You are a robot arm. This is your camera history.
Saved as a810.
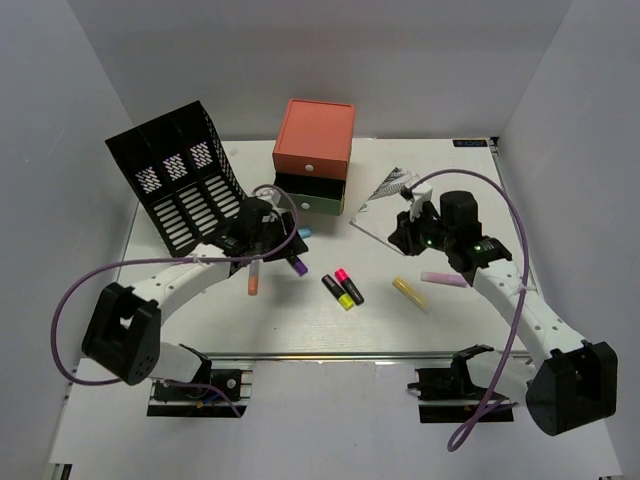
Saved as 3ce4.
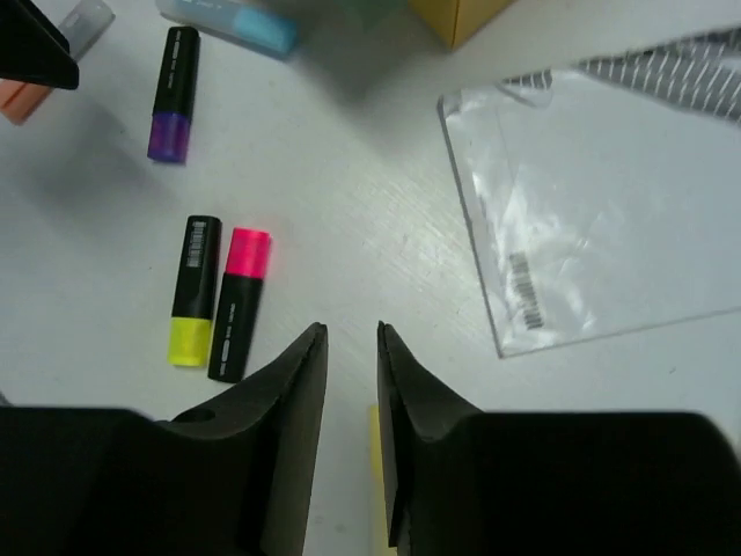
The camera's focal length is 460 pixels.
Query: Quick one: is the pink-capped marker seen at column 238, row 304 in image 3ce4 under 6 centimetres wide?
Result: Yes
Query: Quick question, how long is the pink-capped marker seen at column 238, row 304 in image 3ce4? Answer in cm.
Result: About 10.4 centimetres, I think.
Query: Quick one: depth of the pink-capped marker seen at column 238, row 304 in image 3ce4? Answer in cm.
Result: Approximately 30.5 centimetres.
